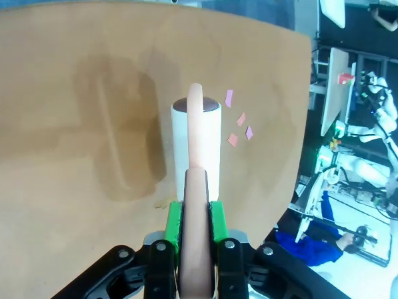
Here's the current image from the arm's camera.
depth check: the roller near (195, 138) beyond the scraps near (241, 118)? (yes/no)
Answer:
No.
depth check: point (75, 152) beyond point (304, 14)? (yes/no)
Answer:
No.
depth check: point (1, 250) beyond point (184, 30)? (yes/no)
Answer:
No.
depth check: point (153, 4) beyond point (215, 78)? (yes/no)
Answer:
No.
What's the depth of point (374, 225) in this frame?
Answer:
3451 mm.
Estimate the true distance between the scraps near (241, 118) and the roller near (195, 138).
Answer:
216 mm.
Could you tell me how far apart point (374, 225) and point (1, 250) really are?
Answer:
4915 mm.
